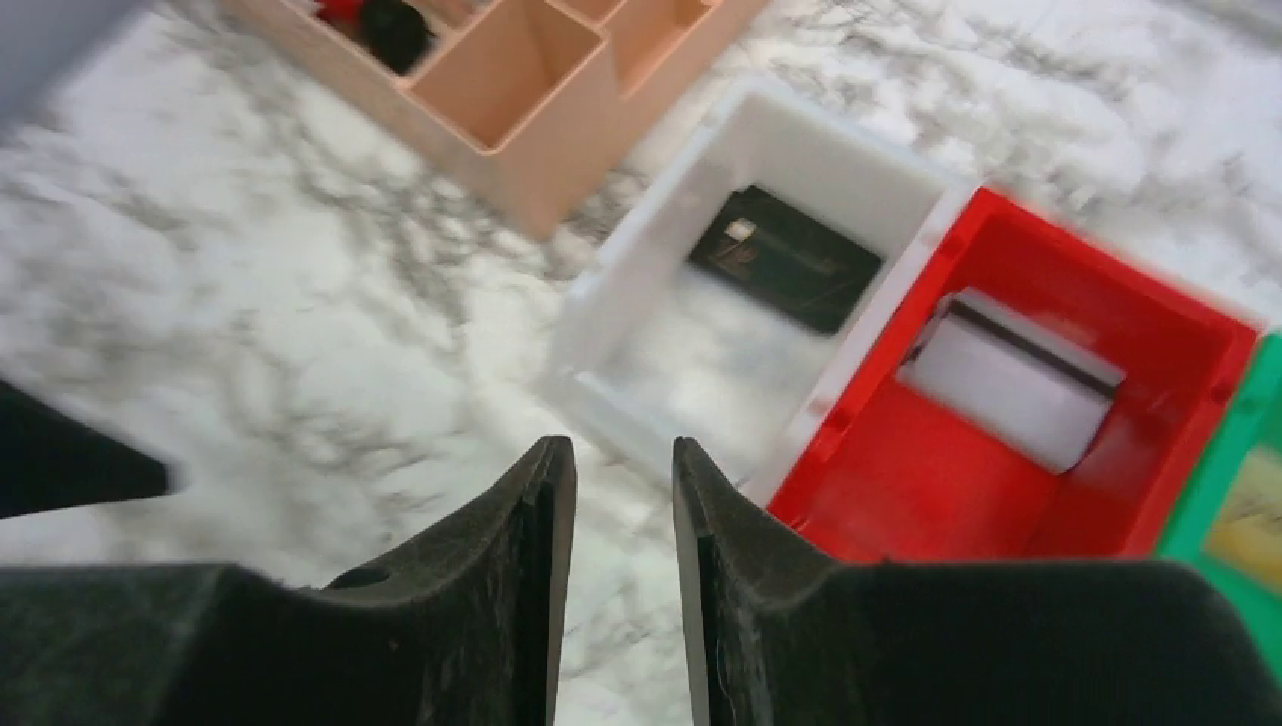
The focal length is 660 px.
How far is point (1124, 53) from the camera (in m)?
0.369
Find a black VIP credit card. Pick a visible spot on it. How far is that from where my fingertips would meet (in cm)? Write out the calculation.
Where the fingertips would meet: at (621, 450), depth: about 14.9 cm
Black VIP credit card: at (767, 248), depth: about 35.3 cm
Ahead = object depth - fingertip depth = 35.3 - 14.9 = 20.4 cm
Right of the fingertips: about 7.1 cm
Down from the fingertips: about -8.2 cm
Straight-line distance = sqrt(ahead^2 + right^2 + down^2) = sqrt(20.4^2 + 7.1^2 + (-8.2)^2) = 23.1 cm
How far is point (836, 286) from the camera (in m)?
0.343
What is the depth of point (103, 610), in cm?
3.2
